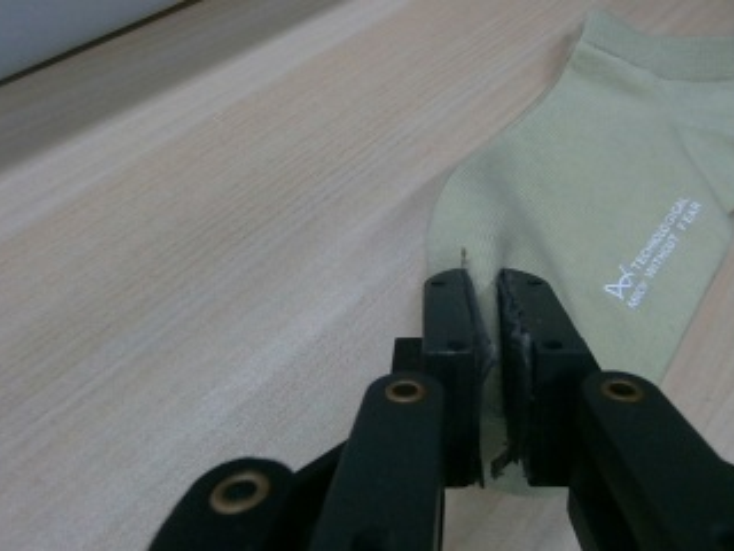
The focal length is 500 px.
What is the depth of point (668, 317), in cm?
14.7
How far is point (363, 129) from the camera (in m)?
0.17
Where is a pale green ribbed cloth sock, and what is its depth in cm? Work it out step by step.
Pixel: (592, 200)
Edge pixels: (522, 116), (717, 265)
Size in the image = √((717 − 522)² + (265 − 116)²) = 245 px
Real size ≈ 8.3 cm
Distance from the camera = focal length × real size ÷ size in the image = 500 × 8.3 ÷ 245 = 16.9 cm
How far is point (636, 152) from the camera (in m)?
0.18
